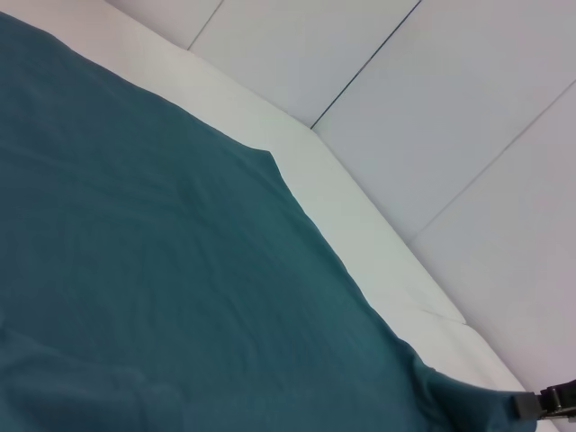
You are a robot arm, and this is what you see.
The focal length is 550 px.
1. Okay, the shirt at (163, 271) versus the spot at pixel (510, 411): which one's closer to the camera?
The shirt at (163, 271) is nearer the lens.
2. In three-dimensional space, how far apart are the spot at pixel (510, 411) and the spot at pixel (545, 319)?
About 398 mm apart.
3. In the actual world, the spot at pixel (368, 205) is how far from the shirt at (163, 271)?
It comes to 728 mm.
4. Which is nearer to us in this shot, the spot at pixel (56, 182) or the spot at pixel (322, 248)?
The spot at pixel (56, 182), by the look of it.
5. how far away is the spot at pixel (292, 370) from the camera in this shot
The camera is 428 mm from the spot at pixel (292, 370).
6. the spot at pixel (466, 57) or the spot at pixel (545, 319) nearer to camera
The spot at pixel (545, 319) sits closer.
